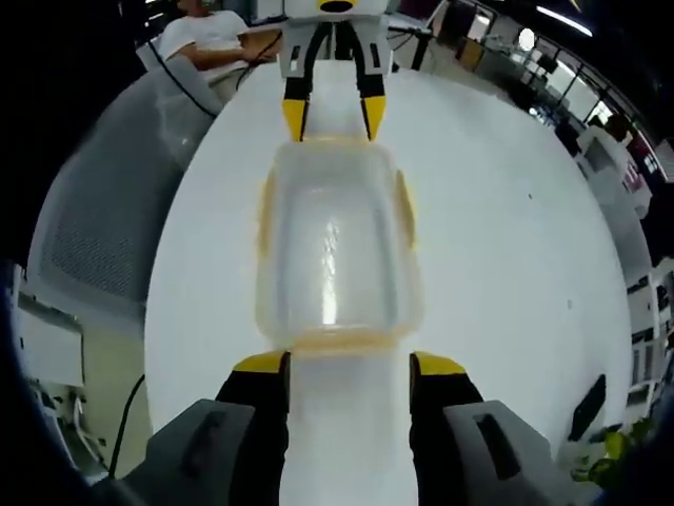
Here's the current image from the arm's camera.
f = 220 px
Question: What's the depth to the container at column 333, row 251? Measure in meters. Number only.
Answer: 0.222

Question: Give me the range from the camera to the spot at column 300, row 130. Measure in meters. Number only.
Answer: 0.183

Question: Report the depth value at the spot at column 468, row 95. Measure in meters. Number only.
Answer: 0.451

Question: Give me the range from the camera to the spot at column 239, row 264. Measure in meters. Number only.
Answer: 0.209

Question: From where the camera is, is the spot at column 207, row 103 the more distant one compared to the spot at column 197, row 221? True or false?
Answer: True.

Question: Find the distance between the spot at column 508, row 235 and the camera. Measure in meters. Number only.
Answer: 0.253

